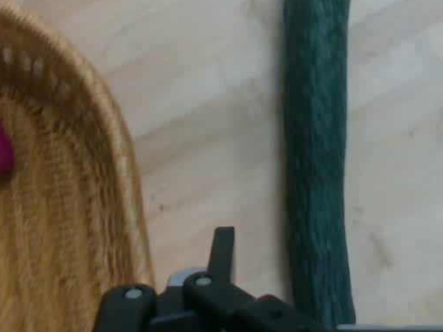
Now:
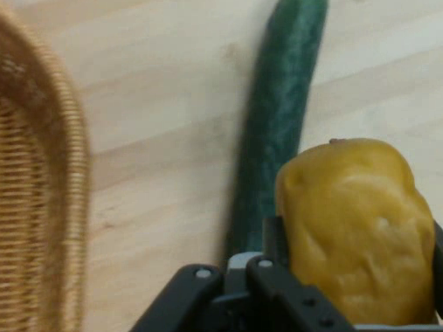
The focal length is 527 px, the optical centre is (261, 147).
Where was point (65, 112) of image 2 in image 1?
[94, 101]
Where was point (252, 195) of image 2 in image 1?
[305, 154]
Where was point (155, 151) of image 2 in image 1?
[195, 124]
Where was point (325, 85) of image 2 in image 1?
[363, 22]
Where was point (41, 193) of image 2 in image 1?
[88, 186]
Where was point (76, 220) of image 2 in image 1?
[129, 211]
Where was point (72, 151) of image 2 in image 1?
[111, 140]
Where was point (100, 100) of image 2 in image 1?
[127, 81]
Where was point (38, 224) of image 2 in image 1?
[92, 218]
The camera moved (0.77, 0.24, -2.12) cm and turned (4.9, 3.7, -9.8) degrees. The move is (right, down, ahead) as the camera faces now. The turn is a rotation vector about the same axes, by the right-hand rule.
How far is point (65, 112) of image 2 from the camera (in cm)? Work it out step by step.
Same point in image 1: (94, 101)
Lens distortion: small
Without the rotation = (94, 101) rotated by (-4.9, -3.7, 9.8) degrees = (64, 114)
Disparity in y = 114 - 112 = 2 px, too small to triangulate
Depth ≈ 27.9 cm
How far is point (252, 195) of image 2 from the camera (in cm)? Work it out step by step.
Same point in image 1: (305, 154)
Lens distortion: small
Without the rotation = (305, 154) rotated by (-4.9, -3.7, 9.8) degrees = (265, 203)
Disparity in x = 265 - 252 = 13 px
Pixels from centre = 265 - 261 = 4 px
Depth = (focal length × move right - pixels from centre × move ahead) / disparity = (527 × 0.77 - 4 × (-2.12)) / 13 = (405.79 - (-8.48)) / 13 = 414.27 / 13 = 31.9 cm
